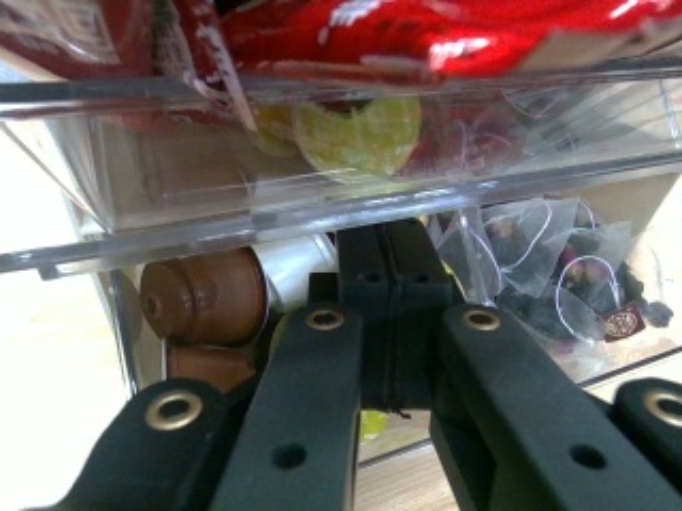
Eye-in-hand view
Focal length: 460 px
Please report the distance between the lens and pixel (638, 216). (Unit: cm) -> ~23.7 cm
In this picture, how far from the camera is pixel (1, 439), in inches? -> ~8.1 in
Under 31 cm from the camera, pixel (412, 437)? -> Yes
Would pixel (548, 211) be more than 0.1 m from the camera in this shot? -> Yes
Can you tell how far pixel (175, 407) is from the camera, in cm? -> ~6.2 cm
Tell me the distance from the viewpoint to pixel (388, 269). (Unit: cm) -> ~9.4 cm
